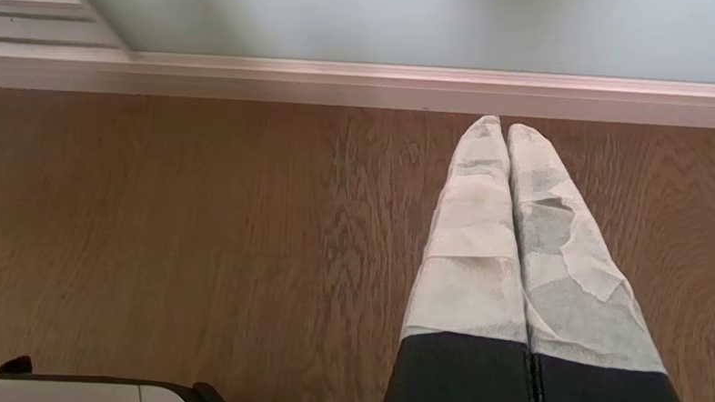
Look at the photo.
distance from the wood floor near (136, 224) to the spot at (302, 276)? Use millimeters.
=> About 234mm.
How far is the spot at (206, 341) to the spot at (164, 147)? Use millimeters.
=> It's about 278mm.
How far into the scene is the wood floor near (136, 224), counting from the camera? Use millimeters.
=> Roughly 825mm from the viewpoint.
